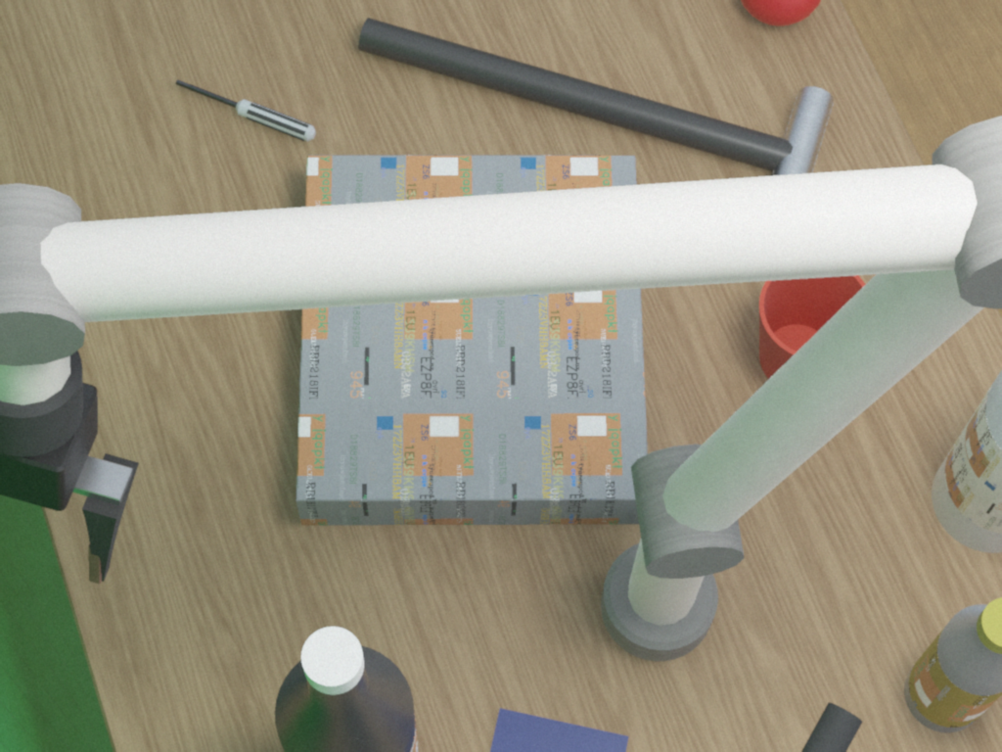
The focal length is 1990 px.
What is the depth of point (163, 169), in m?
1.426
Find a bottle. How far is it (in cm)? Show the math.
Position in the image: (344, 699)
Endpoints: (279, 689), (410, 689)
Span in the image = 410 − 279 = 131 px
Actual span ≈ 7.1 cm
Depth = focal length × actual span / span in the image = 1990 × 7.1 / 131 = 107.9 cm
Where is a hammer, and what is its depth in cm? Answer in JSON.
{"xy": [613, 101], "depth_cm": 142.6}
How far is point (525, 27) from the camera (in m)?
1.478
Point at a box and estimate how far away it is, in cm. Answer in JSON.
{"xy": [470, 377], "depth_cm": 131.3}
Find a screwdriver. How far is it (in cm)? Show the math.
Position in the image: (261, 115)
Endpoints: (176, 81), (314, 135)
Span in the image = √((314 − 176)² + (135 − 81)²) = 148 px
Actual span ≈ 11.1 cm
Depth = focal length × actual span / span in the image = 1990 × 11.1 / 148 = 149.2 cm
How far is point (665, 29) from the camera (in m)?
1.480
